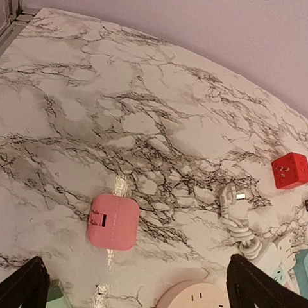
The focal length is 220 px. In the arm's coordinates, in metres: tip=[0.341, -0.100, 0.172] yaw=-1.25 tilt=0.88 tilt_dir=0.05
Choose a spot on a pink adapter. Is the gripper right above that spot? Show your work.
Pink adapter: pixel (113, 222)
Spot straight below the gripper: (95, 256)
Error right in the picture ≈ 0.018 m
Error up in the picture ≈ 0.040 m
Picture right, in the arm's axes = (cos(yaw), sin(yaw)) = (cos(-1.25), sin(-1.25)) = (0.315, -0.949)
Picture up, in the arm's axes = (-sin(yaw), cos(yaw)) = (0.949, 0.315)
Move = error right · picture right + error up · picture up = 0.018 · (0.315, -0.949) + 0.040 · (0.949, 0.315) = (0.044, -0.004) m
New position = tip + move = (0.341, -0.100) + (0.044, -0.004) = (0.385, -0.104) m
Length of the move = √(0.044² + (-0.004)²) = 0.044 m
Lined up (within 0.02 m)? 0.044 ≥ 0.02, so no
